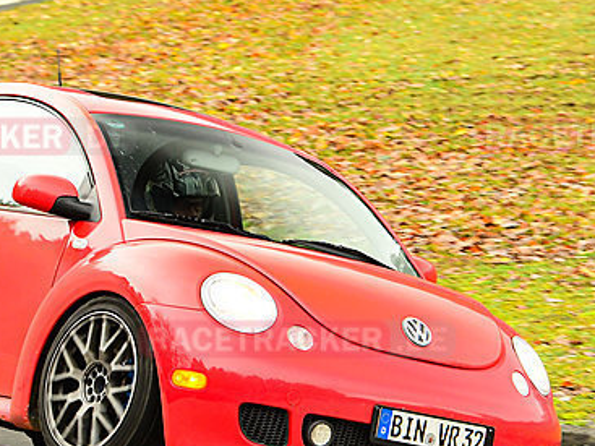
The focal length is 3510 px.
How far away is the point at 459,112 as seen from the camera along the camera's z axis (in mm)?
34425

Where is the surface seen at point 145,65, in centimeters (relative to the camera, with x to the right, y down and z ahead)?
(-164, -169, 3764)

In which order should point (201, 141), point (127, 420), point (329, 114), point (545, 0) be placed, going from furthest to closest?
point (545, 0)
point (329, 114)
point (201, 141)
point (127, 420)

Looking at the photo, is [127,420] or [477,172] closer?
[127,420]

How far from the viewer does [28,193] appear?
13571mm

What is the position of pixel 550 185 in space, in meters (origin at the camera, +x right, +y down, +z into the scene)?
(2.14, -0.32, 29.75)

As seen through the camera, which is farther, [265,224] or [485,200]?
[485,200]

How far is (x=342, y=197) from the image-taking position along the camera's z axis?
15.8 m

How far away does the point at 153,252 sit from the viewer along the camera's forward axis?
42.9 feet

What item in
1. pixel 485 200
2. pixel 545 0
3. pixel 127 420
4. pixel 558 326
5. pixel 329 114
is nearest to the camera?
pixel 127 420

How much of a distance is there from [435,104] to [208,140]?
20.1 meters

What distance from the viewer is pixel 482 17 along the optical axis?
4178 cm

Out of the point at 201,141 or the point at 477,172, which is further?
the point at 477,172

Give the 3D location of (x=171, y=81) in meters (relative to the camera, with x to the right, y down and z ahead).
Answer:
(-1.31, -1.46, 36.36)

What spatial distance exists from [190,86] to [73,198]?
22.5 meters

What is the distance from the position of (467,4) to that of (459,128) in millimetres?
9812

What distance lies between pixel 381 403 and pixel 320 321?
409mm

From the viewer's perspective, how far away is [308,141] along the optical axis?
107 feet

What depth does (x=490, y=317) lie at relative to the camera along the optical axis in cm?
1448

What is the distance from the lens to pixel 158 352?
1244 cm

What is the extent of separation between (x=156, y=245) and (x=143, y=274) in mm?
367

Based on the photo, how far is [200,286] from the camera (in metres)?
12.7

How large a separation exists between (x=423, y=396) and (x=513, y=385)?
0.83 meters
